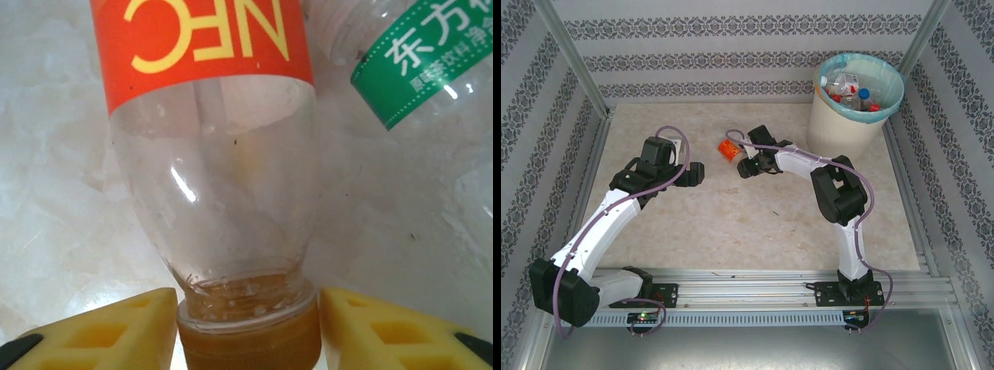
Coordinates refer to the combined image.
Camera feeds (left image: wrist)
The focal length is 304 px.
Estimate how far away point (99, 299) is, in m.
0.12
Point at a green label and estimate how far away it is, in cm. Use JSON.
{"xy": [431, 61], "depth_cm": 6.6}
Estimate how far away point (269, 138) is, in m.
0.07
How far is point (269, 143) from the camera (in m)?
0.07
